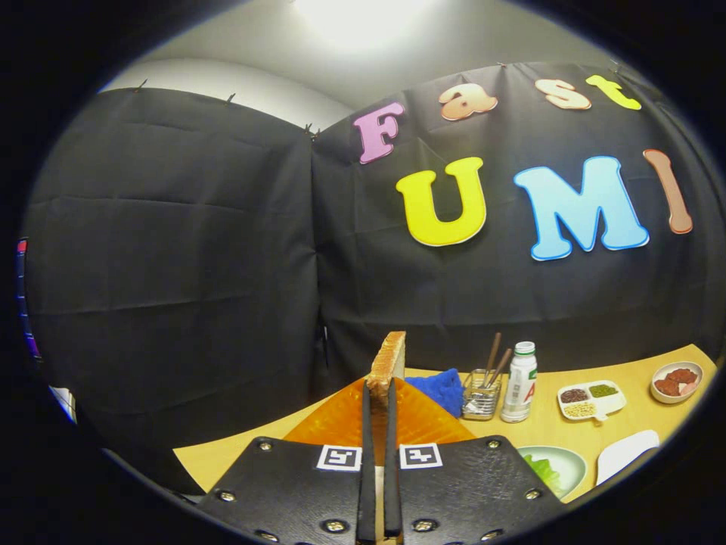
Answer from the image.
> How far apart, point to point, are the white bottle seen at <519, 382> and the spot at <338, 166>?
1066 mm.
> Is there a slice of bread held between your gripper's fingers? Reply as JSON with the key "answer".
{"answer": "yes"}
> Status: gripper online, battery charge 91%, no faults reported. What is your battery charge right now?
91%
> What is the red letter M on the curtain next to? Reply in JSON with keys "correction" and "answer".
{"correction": "The letter M is blue, not red.", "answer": "It is between the letters U and I."}
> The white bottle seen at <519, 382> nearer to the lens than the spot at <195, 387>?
Yep.
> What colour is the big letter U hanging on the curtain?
The big letter U is yellow.
